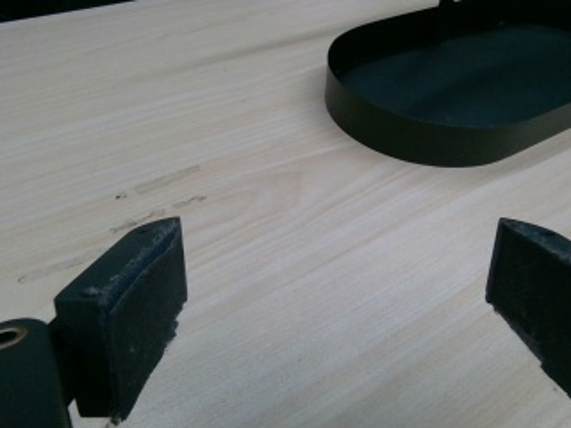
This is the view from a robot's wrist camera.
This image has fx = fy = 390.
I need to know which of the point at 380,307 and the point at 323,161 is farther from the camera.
the point at 323,161
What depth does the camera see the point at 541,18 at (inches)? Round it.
15 inches
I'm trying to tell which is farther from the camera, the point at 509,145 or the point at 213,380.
the point at 509,145
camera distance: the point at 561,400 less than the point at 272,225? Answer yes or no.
yes
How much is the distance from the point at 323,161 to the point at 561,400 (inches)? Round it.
7 inches
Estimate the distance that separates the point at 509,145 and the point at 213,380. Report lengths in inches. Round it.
9 inches
